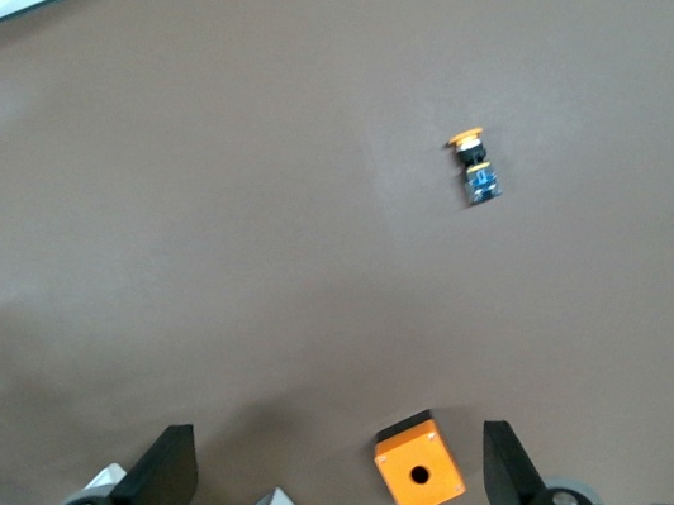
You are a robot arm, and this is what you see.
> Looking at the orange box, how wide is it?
77 millimeters
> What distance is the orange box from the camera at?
538 millimeters
